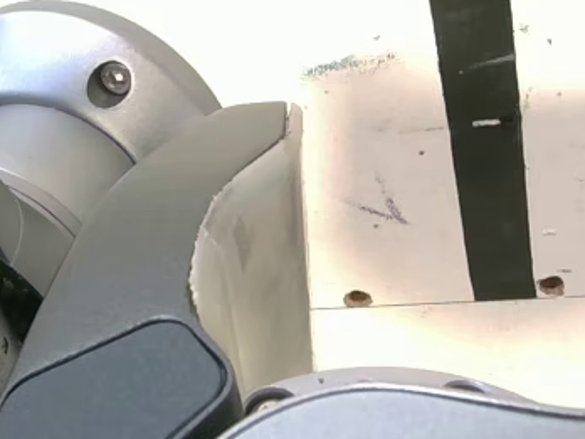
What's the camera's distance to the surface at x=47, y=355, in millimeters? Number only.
72
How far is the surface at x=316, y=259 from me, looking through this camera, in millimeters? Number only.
204
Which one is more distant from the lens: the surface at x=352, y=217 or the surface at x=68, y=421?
surface at x=352, y=217
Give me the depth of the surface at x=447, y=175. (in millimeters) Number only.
177
